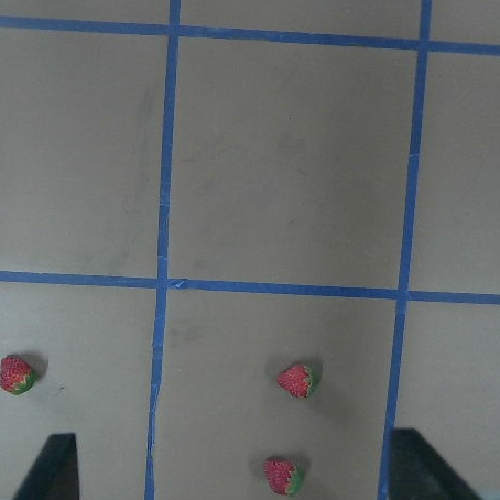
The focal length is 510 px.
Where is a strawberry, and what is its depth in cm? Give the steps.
Position in the image: (17, 378)
Edges: (1, 362), (28, 389)
Apparent size = √((28 − 1)² + (389 − 362)²) = 38 px
Real size ≈ 3.7 cm
Depth = focal length × real size ÷ apparent size = 510 × 3.7 ÷ 38 = 49.7 cm
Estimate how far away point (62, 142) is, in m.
0.48
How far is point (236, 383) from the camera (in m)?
0.51
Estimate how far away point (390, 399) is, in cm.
51.4
